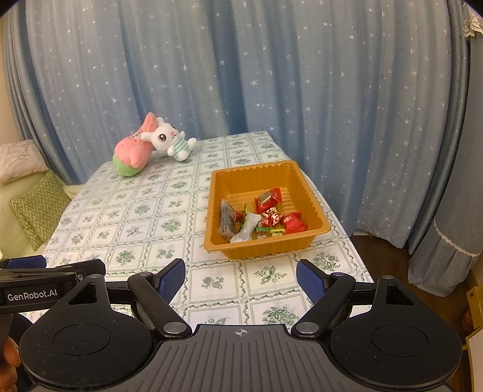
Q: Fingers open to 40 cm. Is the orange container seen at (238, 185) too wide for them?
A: Nope
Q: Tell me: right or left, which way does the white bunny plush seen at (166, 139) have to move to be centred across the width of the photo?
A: Right
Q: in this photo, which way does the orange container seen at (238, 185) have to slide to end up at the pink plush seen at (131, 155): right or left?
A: Left
